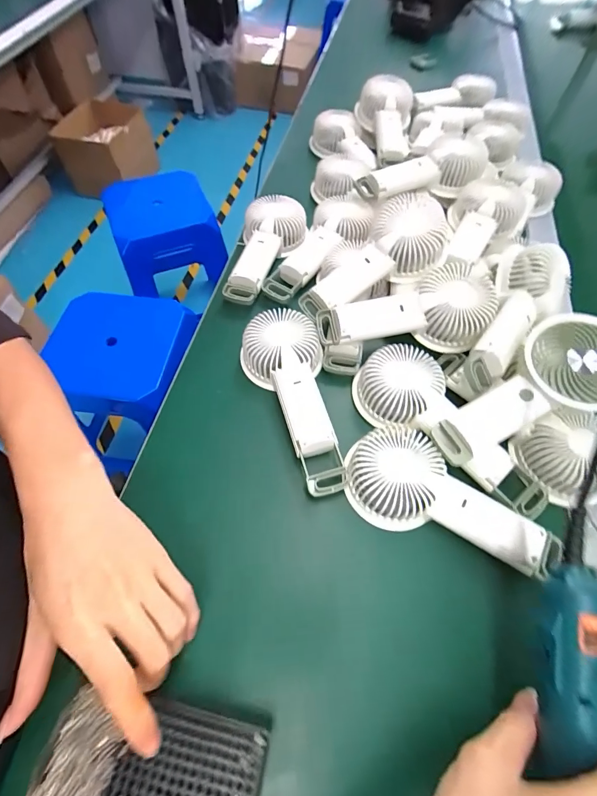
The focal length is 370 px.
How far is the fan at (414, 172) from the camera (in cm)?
48.7
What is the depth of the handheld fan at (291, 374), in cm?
36.8
